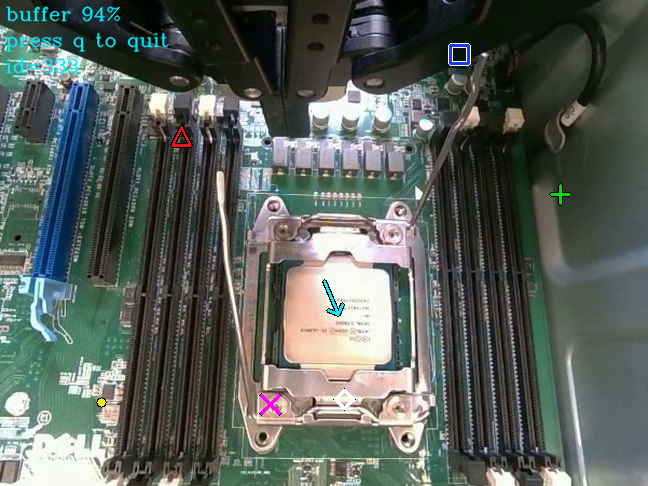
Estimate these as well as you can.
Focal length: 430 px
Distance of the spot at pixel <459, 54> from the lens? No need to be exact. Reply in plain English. Looking through the camera, the spot at pixel <459, 54> is about 9 cm away.
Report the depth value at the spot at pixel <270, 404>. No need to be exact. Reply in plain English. The spot at pixel <270, 404> has a depth from the camera of 16 cm.
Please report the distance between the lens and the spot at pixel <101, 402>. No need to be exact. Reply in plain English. The scene depth at the spot at pixel <101, 402> is 16 cm.
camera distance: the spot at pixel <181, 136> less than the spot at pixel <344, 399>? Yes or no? No.
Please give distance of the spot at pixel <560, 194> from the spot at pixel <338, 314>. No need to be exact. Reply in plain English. A straight line from the spot at pixel <560, 194> to the spot at pixel <338, 314> would be 11 cm long.
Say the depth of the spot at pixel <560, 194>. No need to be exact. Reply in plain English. In this image, the depth of the spot at pixel <560, 194> is roughly 18 cm.
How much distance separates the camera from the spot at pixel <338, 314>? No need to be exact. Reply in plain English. The range from the camera to the spot at pixel <338, 314> is 17 cm.
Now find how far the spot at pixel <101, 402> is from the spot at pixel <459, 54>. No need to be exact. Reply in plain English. The vector from the spot at pixel <459, 54> to the spot at pixel <101, 402> has a length of 17 cm.
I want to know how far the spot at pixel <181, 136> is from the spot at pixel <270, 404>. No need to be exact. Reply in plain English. The 3D distance between the spot at pixel <181, 136> and the spot at pixel <270, 404> comes to 12 cm.
